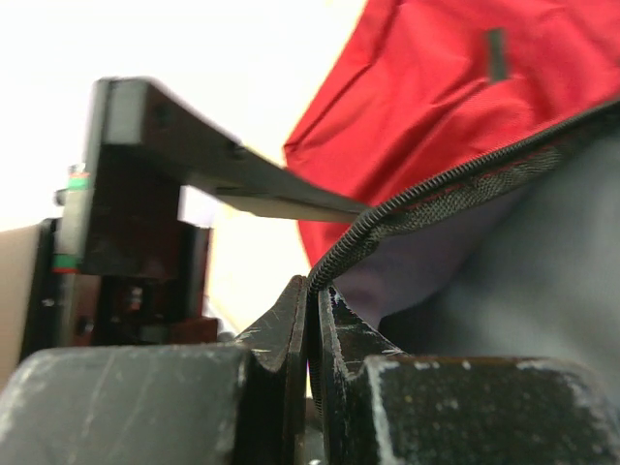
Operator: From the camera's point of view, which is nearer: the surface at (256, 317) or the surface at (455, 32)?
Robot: Of the surface at (455, 32) and the surface at (256, 317), the one nearer the lens is the surface at (455, 32).
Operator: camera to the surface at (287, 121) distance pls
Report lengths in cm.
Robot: Judging by eye, the surface at (287, 121) is 55.7 centimetres from the camera.
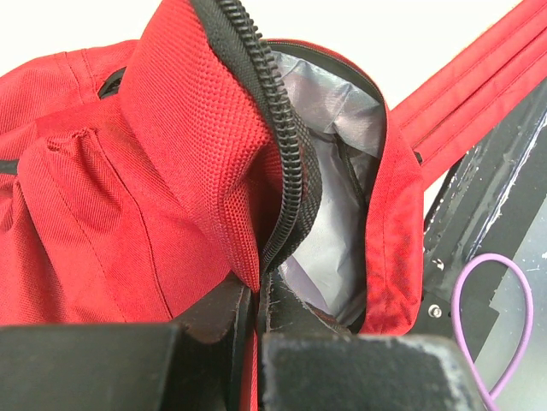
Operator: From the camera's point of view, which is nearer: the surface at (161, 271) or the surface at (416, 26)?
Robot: Of the surface at (416, 26) and the surface at (161, 271), the one nearer the lens is the surface at (161, 271).
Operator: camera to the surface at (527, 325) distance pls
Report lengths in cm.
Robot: Judging by eye, the surface at (527, 325) is 37.0 centimetres from the camera.
